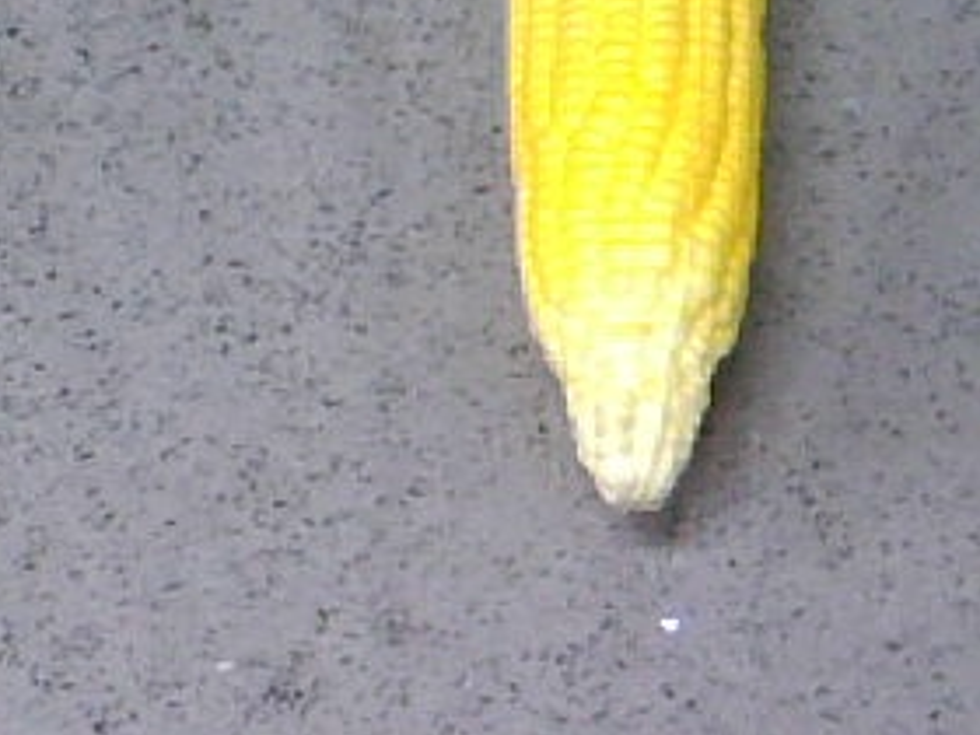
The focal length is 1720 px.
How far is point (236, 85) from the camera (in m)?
0.369
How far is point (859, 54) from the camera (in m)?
0.371
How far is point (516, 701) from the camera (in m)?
0.291
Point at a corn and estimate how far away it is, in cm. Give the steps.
Position in the image: (642, 96)
Opposite edges: (509, 115), (764, 115)
Span in pixels = 764 − 509 = 255 px
Actual span ≈ 4.6 cm
Depth = focal length × actual span / span in pixels = 1720 × 4.6 / 255 = 31.0 cm
